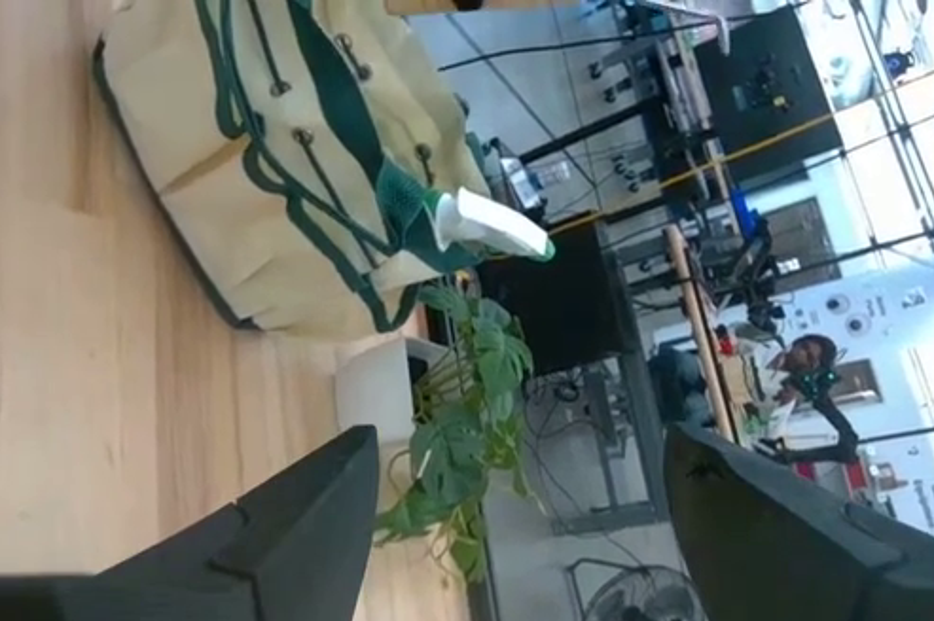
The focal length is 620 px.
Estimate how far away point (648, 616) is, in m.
2.432
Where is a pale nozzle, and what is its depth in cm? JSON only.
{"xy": [484, 224], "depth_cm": 29.9}
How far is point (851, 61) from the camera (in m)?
3.348
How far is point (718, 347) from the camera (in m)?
2.360
